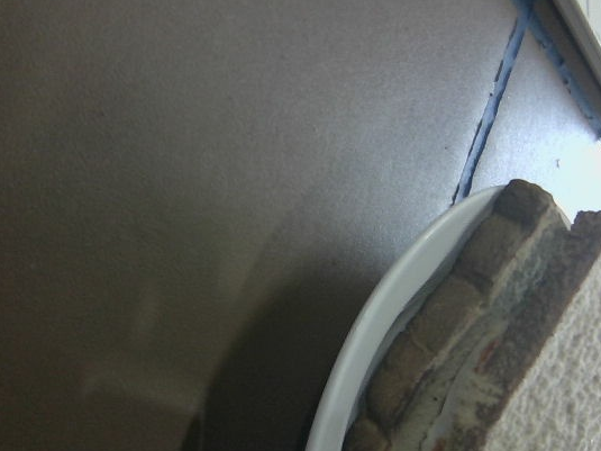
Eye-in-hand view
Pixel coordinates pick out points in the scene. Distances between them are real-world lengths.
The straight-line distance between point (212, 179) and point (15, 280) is 57 mm.
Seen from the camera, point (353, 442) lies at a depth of 180 mm.
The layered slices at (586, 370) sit 188 mm from the camera.
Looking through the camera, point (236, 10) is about 147 mm away.
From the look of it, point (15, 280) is 118 mm from the camera.
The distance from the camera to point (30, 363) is 123 mm.
